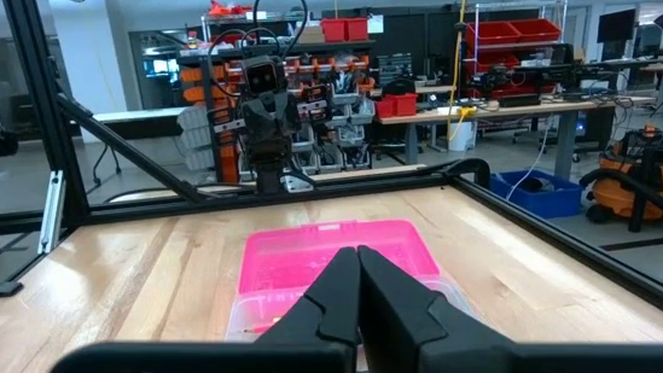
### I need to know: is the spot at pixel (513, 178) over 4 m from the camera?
No

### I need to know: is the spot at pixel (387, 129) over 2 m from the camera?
Yes

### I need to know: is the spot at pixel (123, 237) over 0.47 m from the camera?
Yes

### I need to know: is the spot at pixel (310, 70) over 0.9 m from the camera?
Yes

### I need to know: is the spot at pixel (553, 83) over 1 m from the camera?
Yes

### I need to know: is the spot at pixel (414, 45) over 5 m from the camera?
No

